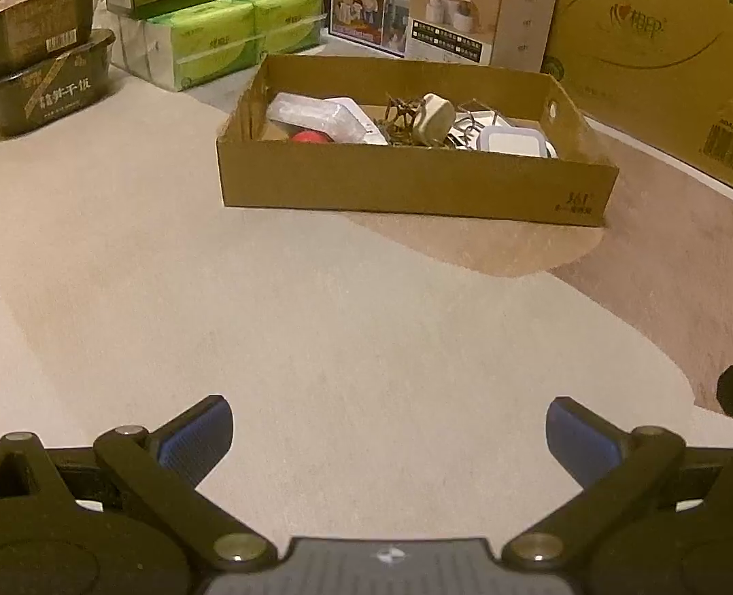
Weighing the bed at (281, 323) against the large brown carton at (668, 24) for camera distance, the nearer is the bed.
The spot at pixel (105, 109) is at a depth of 551 mm.
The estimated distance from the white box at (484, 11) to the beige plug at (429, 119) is 155 mm.
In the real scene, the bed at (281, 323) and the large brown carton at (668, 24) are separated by 541 mm, point to point.
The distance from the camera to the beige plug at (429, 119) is 466 mm.
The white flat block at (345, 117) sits 422 mm from the camera.
